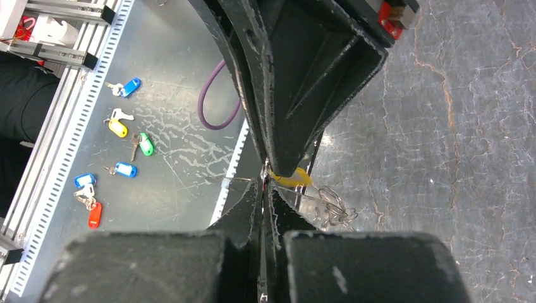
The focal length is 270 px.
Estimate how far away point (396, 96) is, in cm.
39.9
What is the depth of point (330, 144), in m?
0.415
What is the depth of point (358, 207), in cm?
38.8
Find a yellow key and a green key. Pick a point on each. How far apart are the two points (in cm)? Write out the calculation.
Yellow key: pixel (116, 126), depth ≈ 52.4 cm
Green key: pixel (146, 145), depth ≈ 49.8 cm
Difference across the image ≈ 7.8 cm
Depth difference = 52.4 − 49.8 = 2.6 cm
Distance = √(difference across the image² + depth difference²) = √(7.8² + 2.6²) = 8.2 cm
